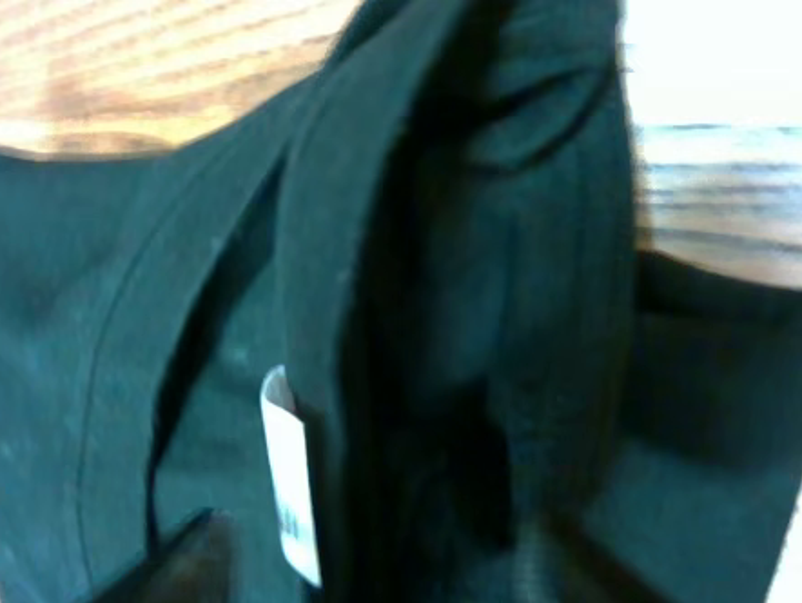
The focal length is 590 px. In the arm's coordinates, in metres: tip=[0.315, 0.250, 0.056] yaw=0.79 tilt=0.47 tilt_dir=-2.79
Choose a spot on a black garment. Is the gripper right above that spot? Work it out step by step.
Black garment: pixel (429, 157)
Going straight down, the gripper lands at: (447, 451)
Offset right in the image ≈ -0.008 m
Offset up in the image ≈ 0.061 m
Image right, in the arm's axes = (cos(yaw), sin(yaw)) = (cos(0.79), sin(0.79)) = (0.704, 0.710)
Image up, in the arm's axes = (-sin(yaw), cos(yaw)) = (-0.710, 0.704)
Move = offset right × image right + offset up × image up = -0.008 × (0.704, 0.710) + 0.061 × (-0.710, 0.704) = (-0.049, 0.037) m
New position = tip + move = (0.315, 0.250) + (-0.049, 0.037) = (0.266, 0.287) m
Length of the move = √((-0.049)² + 0.037²) = 0.061 m
Lined up (within 0.02 m)? 0.061 ≥ 0.02, so no
